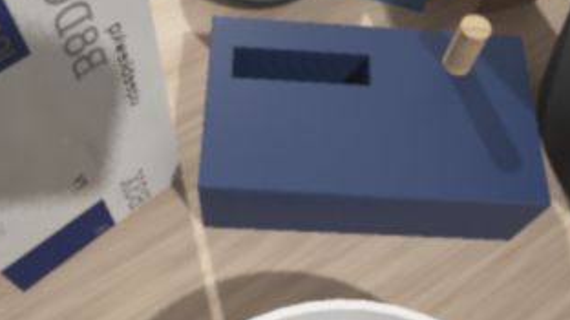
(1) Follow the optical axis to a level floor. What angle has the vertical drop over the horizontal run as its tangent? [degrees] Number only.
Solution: 61
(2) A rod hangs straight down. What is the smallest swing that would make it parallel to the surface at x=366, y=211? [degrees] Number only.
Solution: 0
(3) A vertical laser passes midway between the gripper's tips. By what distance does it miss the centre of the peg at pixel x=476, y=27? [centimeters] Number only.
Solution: 12.8
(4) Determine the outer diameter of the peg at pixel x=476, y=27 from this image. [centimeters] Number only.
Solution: 0.9
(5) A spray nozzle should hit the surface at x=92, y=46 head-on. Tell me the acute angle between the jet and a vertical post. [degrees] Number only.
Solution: 90
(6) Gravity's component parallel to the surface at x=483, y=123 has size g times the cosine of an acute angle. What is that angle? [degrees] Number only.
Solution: 90
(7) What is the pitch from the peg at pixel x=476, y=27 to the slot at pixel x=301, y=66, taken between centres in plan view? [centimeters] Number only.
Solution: 4.9
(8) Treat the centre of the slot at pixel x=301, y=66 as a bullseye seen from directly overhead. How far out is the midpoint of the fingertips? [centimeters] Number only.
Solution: 11.7
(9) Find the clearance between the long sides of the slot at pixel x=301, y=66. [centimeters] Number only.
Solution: 1.2
